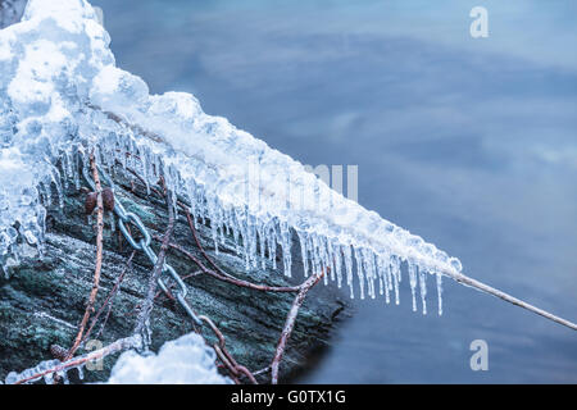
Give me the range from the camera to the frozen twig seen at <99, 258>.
Somewhere near 124.0 centimetres.

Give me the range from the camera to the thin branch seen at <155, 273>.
Somewhere near 122.9 centimetres.

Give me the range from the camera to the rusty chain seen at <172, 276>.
Somewhere near 124.4 centimetres.

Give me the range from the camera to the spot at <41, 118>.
Somewhere near 116.4 centimetres.

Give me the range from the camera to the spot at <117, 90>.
Somewhere near 117.9 centimetres.

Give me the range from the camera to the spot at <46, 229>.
Somewhere near 126.6 centimetres.

